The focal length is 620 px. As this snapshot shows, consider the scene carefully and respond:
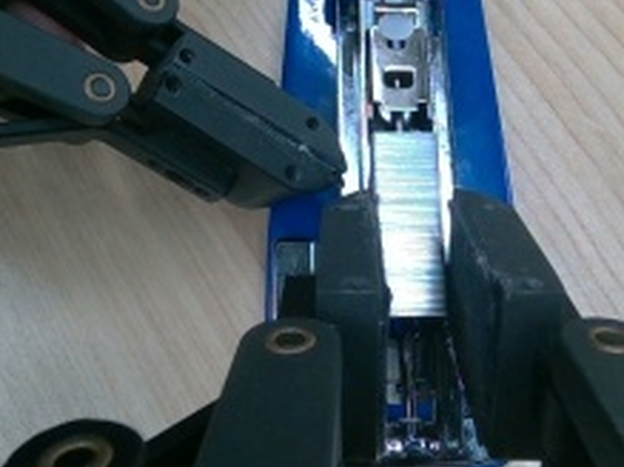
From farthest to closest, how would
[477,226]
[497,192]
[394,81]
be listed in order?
1. [497,192]
2. [394,81]
3. [477,226]

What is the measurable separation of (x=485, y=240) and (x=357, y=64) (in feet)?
0.213

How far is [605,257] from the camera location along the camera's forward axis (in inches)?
5.73

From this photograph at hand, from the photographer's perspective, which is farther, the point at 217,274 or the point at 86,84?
the point at 217,274

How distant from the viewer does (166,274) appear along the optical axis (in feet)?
0.491

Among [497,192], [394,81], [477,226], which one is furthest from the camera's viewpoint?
[497,192]

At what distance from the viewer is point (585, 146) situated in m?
0.153

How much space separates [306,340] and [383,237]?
1.13 inches

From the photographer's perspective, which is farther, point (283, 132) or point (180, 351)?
point (180, 351)

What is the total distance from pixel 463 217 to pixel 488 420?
28 mm

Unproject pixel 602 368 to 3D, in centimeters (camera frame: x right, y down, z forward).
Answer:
(3.0, 1.4, 6.1)

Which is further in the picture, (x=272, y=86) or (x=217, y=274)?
(x=217, y=274)

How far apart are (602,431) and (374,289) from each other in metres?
0.028

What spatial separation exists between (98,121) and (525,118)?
0.344ft

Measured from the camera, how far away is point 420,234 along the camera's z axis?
0.095m

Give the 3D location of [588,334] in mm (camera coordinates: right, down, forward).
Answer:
(31, 11, 67)

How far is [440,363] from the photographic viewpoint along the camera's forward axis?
0.100 meters

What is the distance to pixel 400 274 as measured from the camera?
0.310 ft

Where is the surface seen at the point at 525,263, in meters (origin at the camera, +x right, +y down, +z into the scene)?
(0.026, 0.004, 0.074)

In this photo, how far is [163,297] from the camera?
0.148m

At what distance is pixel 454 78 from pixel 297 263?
61 millimetres

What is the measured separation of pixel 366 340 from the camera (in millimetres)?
72

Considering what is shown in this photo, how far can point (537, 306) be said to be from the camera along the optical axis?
0.227ft
